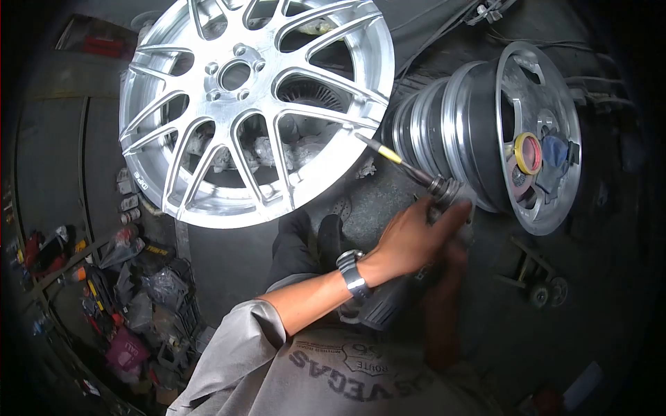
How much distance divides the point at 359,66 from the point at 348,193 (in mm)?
817

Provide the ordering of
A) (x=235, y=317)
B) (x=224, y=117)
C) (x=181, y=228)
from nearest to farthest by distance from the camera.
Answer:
(x=235, y=317)
(x=224, y=117)
(x=181, y=228)

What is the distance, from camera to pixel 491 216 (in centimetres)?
113.5

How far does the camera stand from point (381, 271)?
0.807 ft

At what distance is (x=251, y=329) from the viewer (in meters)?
0.214

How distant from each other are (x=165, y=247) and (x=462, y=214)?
5.551 ft

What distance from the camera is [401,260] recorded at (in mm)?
241

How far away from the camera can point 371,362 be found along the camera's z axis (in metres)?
0.231

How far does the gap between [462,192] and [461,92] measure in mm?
378

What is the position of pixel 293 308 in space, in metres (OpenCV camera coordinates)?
(-0.045, 0.126, 0.256)

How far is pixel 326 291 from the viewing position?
0.253 metres

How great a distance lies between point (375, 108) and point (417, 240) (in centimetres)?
19.8

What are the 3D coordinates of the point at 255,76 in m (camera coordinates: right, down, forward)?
(-0.133, -0.251, 0.318)

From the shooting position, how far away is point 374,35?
254mm

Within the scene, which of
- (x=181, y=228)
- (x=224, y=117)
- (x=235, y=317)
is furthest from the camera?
(x=181, y=228)

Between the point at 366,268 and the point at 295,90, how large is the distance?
0.754 metres

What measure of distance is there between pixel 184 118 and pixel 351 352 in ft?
1.584

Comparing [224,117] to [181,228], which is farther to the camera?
[181,228]

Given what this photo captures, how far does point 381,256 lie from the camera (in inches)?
9.87

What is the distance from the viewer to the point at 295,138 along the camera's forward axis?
2.821 ft

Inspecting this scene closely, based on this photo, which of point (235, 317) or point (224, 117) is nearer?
point (235, 317)

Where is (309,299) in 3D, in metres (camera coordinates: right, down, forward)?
(-0.023, 0.111, 0.255)
